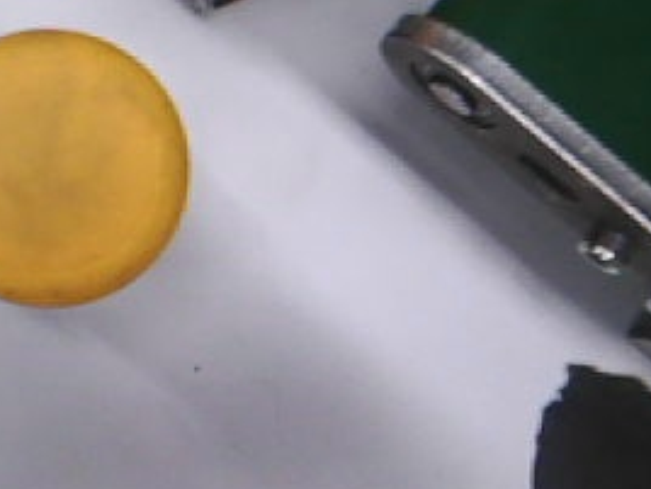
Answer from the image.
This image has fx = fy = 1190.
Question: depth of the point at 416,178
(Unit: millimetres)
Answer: 245 mm.

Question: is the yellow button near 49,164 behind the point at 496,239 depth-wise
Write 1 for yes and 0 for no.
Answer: 0

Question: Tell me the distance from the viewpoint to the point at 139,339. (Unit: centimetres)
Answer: It's 23 cm away.

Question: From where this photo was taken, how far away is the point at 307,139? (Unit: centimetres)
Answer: 24 cm.

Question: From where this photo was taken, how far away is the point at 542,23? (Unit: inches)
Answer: 7 in from the camera.

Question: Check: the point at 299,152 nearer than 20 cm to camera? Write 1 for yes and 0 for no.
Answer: 0

